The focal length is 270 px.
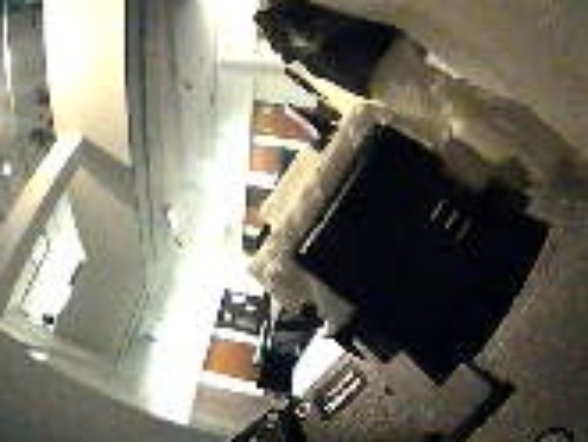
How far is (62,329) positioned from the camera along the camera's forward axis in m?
3.48

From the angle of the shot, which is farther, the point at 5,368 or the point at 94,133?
the point at 94,133

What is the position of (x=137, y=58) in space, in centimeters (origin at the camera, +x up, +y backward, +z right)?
(220.9, -283.2, -201.7)

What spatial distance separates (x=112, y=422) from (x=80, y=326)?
3.20 meters

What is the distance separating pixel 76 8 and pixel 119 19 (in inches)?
29.82

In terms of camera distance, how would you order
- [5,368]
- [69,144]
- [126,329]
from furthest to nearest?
[126,329] > [69,144] > [5,368]

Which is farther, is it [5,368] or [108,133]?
[108,133]

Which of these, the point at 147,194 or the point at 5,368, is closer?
the point at 5,368

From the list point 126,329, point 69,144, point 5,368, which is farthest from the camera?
point 126,329

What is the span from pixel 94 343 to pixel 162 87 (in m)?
4.48

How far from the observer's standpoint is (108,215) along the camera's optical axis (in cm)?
364.7

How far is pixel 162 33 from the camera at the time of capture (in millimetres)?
3164

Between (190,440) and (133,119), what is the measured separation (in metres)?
3.72

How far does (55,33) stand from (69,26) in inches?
12.06

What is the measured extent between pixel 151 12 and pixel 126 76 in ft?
3.72

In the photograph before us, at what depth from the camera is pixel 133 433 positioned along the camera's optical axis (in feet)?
4.75

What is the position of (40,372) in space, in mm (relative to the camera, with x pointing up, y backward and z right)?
(-1385, -1452, -1989)

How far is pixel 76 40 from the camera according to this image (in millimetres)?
2343

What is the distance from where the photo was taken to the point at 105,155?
10.442 feet

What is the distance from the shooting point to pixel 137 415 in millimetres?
1537

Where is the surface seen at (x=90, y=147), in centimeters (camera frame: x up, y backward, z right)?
(104.9, -311.7, -291.8)

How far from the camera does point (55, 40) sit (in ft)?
7.47

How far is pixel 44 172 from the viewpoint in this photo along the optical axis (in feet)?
8.74
